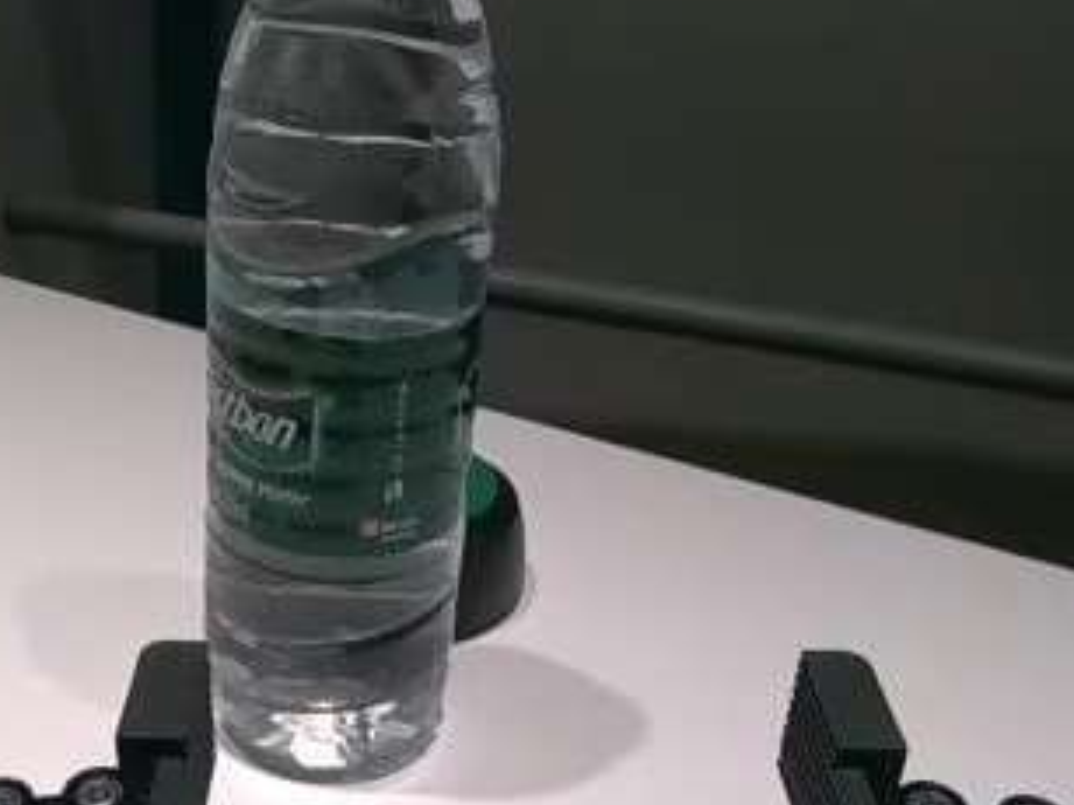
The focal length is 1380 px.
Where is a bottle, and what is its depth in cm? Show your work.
Location: (351, 159)
Endpoints: (208, 249), (482, 277)
Size in the image = √((482 − 208)² + (277 − 249)²) = 275 px
Physical size ≈ 5.9 cm
Distance from the camera = focal length × physical size / size in the image = 1380 × 5.9 / 275 = 29.6 cm
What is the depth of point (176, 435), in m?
0.502
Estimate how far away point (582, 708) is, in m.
0.378
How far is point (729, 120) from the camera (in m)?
0.883
